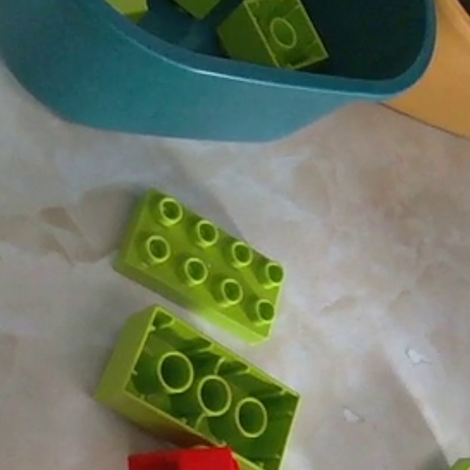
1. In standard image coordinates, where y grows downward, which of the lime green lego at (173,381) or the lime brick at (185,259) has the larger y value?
the lime green lego
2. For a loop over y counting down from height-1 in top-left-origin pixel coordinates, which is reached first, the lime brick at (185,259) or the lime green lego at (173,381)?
the lime green lego
